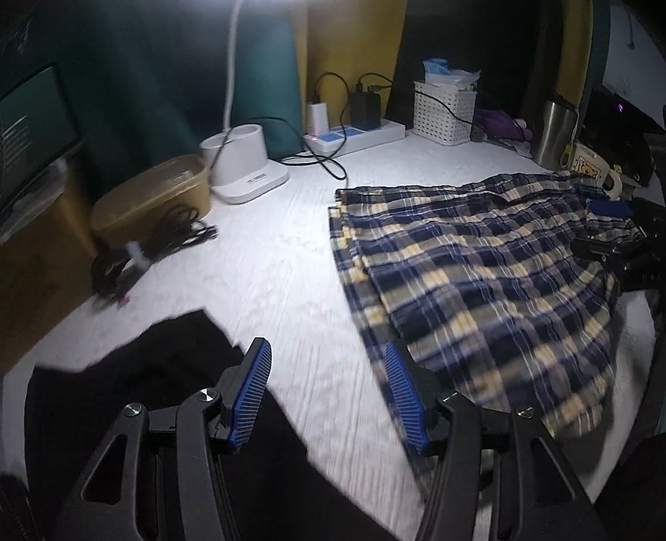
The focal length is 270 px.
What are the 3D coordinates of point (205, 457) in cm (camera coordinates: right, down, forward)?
(-3.2, 4.7, 4.9)

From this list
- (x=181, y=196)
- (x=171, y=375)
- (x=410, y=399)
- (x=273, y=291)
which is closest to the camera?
(x=410, y=399)

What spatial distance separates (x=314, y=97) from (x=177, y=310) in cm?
37.9

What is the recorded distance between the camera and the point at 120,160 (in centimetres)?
26.2

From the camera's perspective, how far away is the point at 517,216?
0.844ft

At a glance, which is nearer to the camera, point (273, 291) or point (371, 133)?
point (273, 291)

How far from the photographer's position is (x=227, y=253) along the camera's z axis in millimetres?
252

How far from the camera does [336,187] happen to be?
33.4cm

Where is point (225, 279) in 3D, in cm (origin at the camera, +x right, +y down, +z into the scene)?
(-9.8, 0.8, 22.8)

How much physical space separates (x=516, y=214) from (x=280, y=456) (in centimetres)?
33.7

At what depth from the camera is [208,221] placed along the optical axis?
0.957ft

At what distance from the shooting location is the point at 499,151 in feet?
1.432

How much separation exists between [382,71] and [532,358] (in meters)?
0.487

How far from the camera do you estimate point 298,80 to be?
0.299 m

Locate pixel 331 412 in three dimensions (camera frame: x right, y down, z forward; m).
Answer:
(-0.001, 0.091, 0.153)

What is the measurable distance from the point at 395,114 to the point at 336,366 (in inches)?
19.72

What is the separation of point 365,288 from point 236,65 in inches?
11.95

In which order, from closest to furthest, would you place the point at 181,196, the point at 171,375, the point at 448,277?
the point at 171,375
the point at 448,277
the point at 181,196

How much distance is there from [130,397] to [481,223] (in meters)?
0.359

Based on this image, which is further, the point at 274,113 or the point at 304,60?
the point at 274,113

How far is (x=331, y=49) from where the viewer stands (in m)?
0.318

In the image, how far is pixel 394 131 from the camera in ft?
1.438

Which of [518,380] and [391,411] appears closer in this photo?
[518,380]
